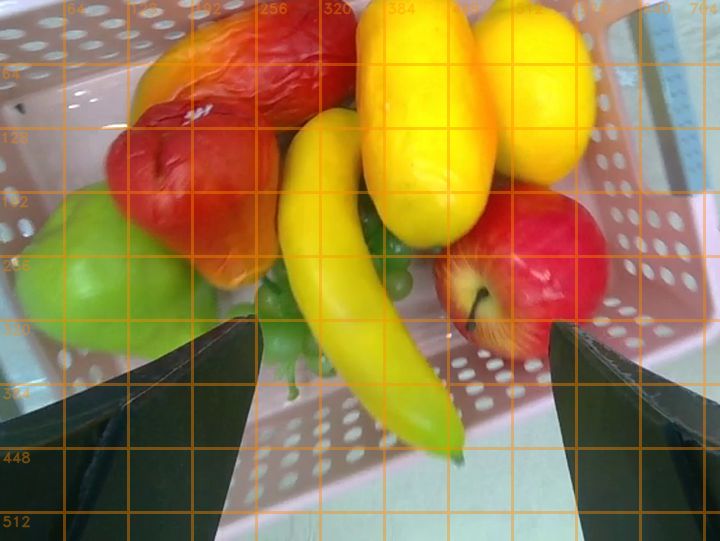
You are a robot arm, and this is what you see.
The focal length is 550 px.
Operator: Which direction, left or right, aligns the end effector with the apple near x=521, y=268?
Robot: Right
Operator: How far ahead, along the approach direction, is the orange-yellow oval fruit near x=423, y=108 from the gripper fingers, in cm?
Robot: 8.5 cm
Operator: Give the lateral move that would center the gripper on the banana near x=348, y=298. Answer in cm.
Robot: Left by 2.3 cm
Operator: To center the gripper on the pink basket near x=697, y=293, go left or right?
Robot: Right
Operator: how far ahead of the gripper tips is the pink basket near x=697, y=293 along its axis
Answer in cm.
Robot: 6.4 cm
